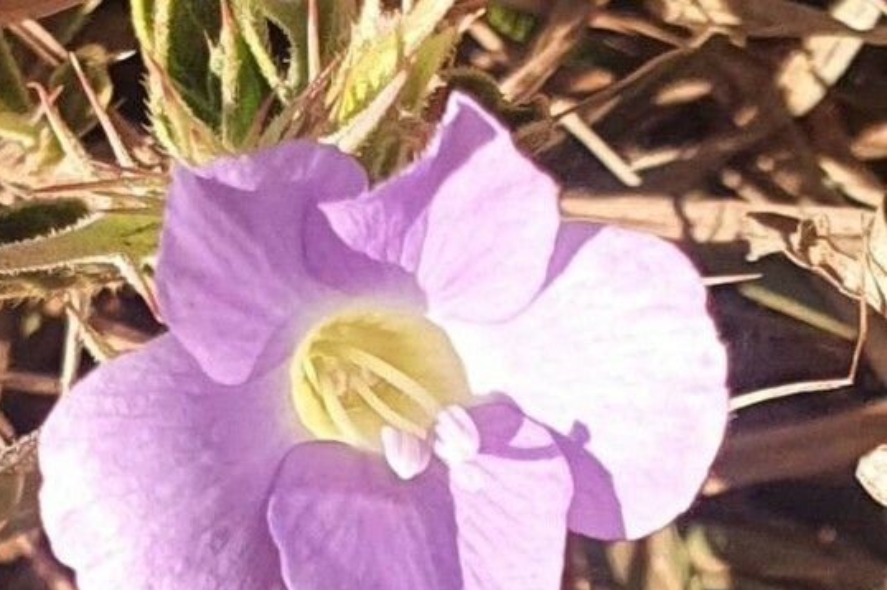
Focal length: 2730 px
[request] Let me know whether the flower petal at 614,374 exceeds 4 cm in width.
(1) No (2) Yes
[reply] (1) No
